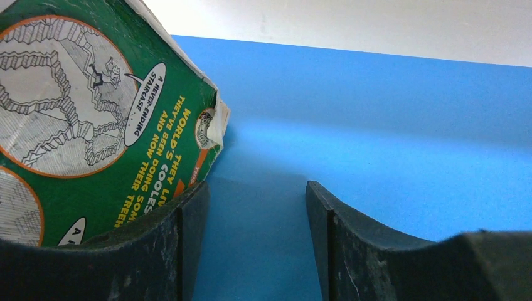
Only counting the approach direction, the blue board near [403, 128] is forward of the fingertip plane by 34 mm.
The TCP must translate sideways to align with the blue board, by 90 mm to the right.
